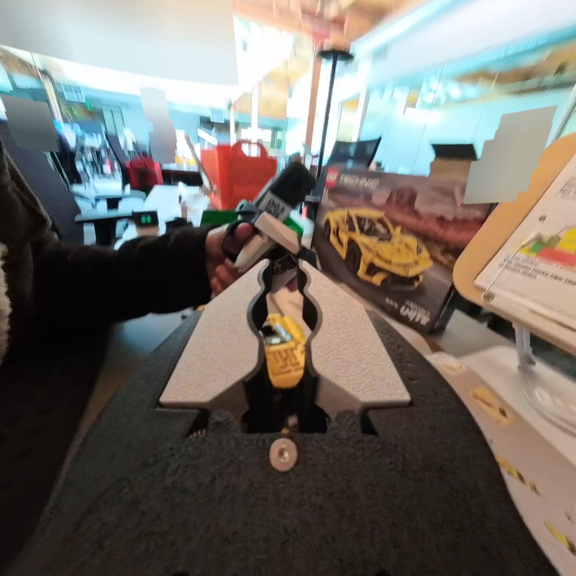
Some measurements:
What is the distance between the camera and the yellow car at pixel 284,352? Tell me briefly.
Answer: Looks like 0.284m.
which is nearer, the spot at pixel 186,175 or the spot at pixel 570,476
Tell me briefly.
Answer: Pretty sure it's the spot at pixel 570,476.
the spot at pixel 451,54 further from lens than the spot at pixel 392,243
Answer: Yes
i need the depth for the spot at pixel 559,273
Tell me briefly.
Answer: It's roughly 0.270m from the lens.
